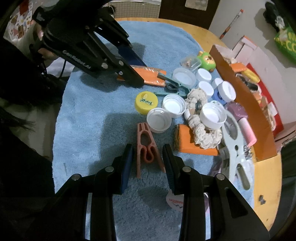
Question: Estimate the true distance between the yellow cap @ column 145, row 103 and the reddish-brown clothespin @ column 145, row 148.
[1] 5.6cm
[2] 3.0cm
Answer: 1

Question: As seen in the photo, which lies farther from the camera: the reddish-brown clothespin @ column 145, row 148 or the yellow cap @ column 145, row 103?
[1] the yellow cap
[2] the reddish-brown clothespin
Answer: 1

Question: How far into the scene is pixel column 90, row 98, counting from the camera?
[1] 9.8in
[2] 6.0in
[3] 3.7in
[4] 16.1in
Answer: 2

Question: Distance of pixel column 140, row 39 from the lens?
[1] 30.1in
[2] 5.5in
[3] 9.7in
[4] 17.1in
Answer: 3

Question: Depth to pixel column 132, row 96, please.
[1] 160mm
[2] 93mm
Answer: 1

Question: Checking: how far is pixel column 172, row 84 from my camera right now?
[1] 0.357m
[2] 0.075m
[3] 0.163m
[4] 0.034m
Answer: 3

